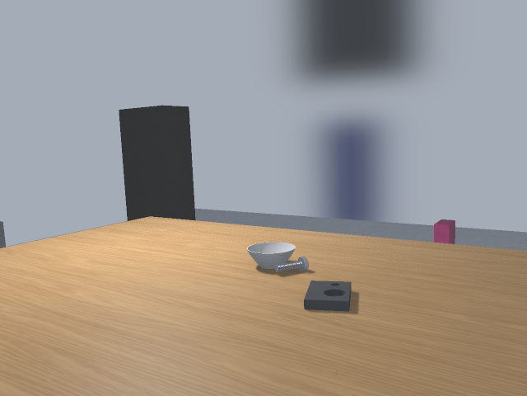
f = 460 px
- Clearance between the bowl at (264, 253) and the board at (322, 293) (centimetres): 10.3
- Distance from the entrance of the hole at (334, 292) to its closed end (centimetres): 0.7
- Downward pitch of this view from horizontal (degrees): 7
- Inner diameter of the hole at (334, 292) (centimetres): 2.8
